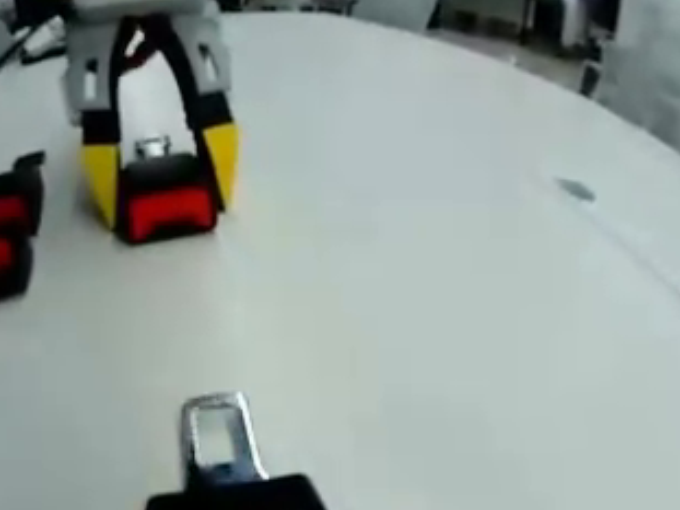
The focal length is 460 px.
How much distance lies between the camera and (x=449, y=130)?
46.0 centimetres

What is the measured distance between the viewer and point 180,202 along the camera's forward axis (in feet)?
0.74

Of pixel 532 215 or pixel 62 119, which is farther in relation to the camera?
pixel 62 119

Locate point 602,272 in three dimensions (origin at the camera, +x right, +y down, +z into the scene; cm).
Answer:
(17.6, 0.4, 27.1)

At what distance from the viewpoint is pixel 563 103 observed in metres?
0.76

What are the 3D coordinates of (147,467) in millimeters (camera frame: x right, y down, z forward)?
(-60, 68, 126)

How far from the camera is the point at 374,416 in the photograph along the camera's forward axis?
158mm

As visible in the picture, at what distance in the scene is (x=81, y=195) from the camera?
272 millimetres

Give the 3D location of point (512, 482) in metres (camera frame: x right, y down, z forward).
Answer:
(0.065, 0.075, 0.141)

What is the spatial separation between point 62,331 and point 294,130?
28.1cm

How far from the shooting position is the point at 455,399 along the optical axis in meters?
0.17

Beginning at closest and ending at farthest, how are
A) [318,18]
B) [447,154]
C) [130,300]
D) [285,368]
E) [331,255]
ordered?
[285,368], [130,300], [331,255], [447,154], [318,18]

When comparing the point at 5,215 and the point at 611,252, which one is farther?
the point at 611,252

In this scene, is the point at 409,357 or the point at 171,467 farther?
the point at 409,357

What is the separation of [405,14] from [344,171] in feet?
4.36

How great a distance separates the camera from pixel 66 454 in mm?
123

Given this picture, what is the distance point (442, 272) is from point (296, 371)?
0.10 metres

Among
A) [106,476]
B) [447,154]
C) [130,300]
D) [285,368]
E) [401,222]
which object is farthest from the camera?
[447,154]

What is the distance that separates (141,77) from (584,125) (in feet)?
2.20

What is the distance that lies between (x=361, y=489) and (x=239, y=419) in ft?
0.16

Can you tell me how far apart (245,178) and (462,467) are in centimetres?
23.0

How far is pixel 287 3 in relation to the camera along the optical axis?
4.74 metres

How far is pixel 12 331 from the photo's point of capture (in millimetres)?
165
